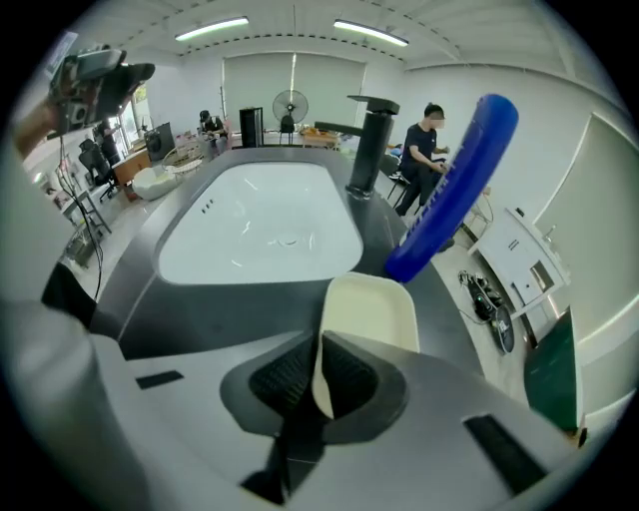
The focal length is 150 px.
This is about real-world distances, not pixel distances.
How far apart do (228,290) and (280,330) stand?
72 millimetres

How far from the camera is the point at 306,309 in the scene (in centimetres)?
14.4

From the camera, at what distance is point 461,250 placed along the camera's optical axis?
5.131 ft

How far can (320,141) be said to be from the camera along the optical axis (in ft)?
11.092

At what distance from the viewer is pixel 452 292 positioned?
1.125 m

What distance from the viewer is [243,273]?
16.4 cm

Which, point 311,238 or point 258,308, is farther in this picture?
point 311,238

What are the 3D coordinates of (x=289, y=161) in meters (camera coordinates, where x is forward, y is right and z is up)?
(0.429, -0.108, 0.307)

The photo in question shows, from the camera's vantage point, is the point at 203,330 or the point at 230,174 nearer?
the point at 203,330

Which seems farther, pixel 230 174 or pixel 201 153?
pixel 201 153

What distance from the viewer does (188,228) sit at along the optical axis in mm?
201

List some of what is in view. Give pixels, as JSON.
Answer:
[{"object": "blue bottle", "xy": [451, 189]}]

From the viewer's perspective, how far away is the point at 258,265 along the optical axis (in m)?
0.174

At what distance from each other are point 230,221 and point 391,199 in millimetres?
2531

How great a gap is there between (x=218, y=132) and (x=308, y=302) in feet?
12.183

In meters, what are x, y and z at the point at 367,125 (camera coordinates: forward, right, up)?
(0.204, 0.078, 0.227)

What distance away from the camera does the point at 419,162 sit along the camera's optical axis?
4.239 ft

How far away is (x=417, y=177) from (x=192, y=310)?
1975 millimetres
